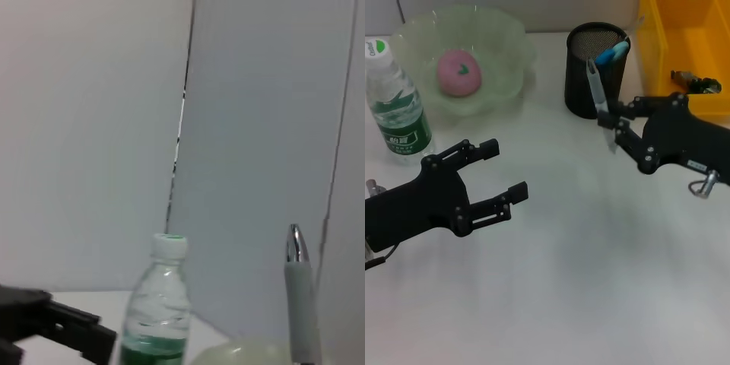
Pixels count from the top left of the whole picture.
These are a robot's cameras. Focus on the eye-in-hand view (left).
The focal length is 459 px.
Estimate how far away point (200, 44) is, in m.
0.85
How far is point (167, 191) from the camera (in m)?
0.89
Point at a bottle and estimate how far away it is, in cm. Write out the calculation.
Pixel: (159, 316)
Opposite edges: (131, 297), (189, 304)
Apparent span = sqrt((189 - 131)^2 + (304 - 297)^2) = 58 px
Physical span ≈ 5.1 cm
Depth = focal length * physical span / apparent span = 459 * 5.1 / 58 = 40.4 cm
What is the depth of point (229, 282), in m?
0.71
